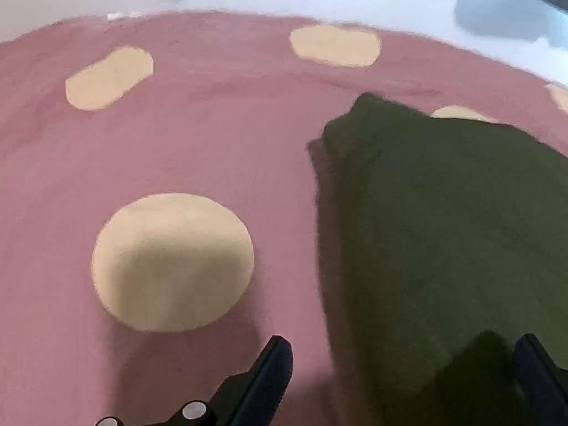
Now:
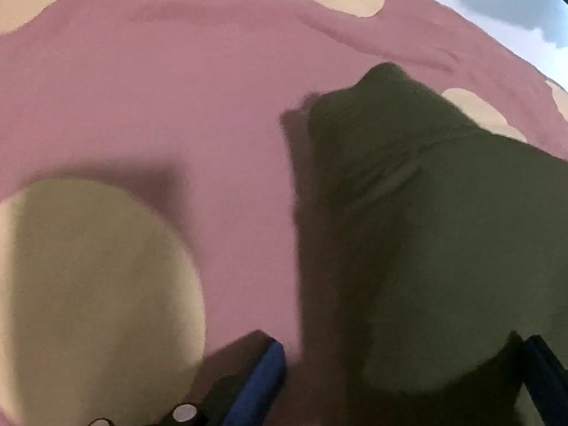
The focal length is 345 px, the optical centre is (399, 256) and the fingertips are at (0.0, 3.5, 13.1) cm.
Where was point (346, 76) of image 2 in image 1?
[344, 108]
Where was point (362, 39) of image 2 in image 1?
[361, 84]
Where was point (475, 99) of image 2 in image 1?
[461, 110]
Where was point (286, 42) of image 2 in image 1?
[302, 100]
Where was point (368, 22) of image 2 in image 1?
[367, 70]
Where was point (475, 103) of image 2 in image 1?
[460, 113]
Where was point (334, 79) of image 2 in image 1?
[336, 112]
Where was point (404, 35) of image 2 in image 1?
[398, 73]
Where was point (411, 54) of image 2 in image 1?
[401, 90]
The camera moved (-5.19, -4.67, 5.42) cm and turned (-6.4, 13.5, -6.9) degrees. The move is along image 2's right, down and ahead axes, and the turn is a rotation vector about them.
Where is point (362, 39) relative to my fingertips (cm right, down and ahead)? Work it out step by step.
Same point in image 1: (361, 84)
Lens distortion: significant, but it mostly cancels in the depth
Corrected for the turn = (361, 84) rotated by (6.4, -13.5, 6.9) degrees = (296, 13)
Disparity in x = 296 − 362 = -66 px
Pixels from centre = 296 − 399 = -103 px
Depth = (focal length × move right − pixels from centre × move ahead) ÷ disparity = (345 × (-5.19) − (-103) × 5.42) ÷ (-66) = (-1790.55 − (-558.26)) ÷ (-66) = -1232.29 ÷ (-66) = 18.7 cm
Right of the camera ≈ -2.4 cm
Down from the camera ≈ -13.8 cm
Offset = (right, down, depth) − fingertips = (-2.4, -13.8, 18.7) − (0.0, 3.5, 13.1) = (-2.4, -17.3, 5.6) cm
Is that point where the fingertips would close? no
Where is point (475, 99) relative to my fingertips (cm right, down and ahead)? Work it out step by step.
Same point in image 1: (461, 110)
Lens distortion: significant, but it mostly cancels in the depth
Corrected for the turn = (461, 110) rotated by (6.4, -13.5, 6.9) degrees = (400, 70)
Disparity in x = 400 − 475 = -75 px
Pixels from centre = 400 − 399 = 1 px
Depth = (focal length × move right − pixels from centre × move ahead) ÷ disparity = (345 × (-5.19) − 1 × 5.42) ÷ (-75) = (-1790.55 − 5.42) ÷ (-75) = -1795.97 ÷ (-75) = 23.9 cm
Right of the camera ≈ 5.8 cm
Down from the camera ≈ -11.9 cm
Offset = (right, down, depth) − fingertips = (5.8, -11.9, 23.9) − (0.0, 3.5, 13.1) = (5.8, -15.4, 10.8) cm
Is that point where the fingertips would close? no
